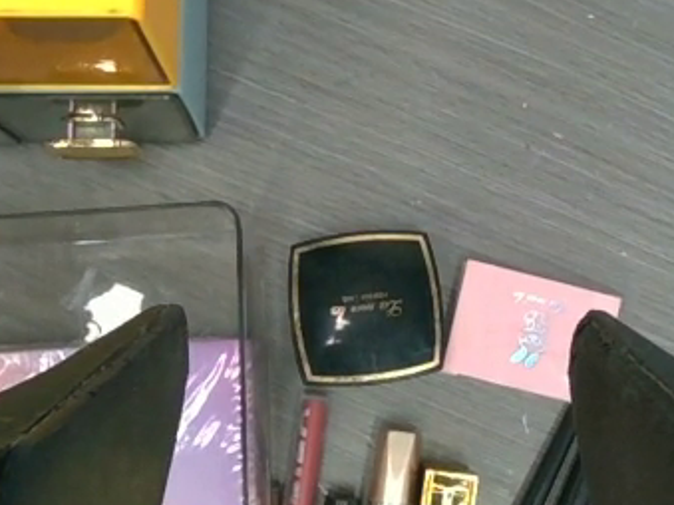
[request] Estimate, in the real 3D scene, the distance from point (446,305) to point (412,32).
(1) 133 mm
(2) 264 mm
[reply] (1) 133 mm
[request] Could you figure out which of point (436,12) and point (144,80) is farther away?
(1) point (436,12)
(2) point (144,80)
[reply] (1) point (436,12)
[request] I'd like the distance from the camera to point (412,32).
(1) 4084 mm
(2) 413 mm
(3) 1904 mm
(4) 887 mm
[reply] (2) 413 mm
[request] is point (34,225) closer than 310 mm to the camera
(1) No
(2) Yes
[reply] (1) No
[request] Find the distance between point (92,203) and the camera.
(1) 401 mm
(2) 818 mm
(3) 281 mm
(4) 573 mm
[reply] (1) 401 mm
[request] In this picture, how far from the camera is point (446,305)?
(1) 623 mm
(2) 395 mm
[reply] (2) 395 mm
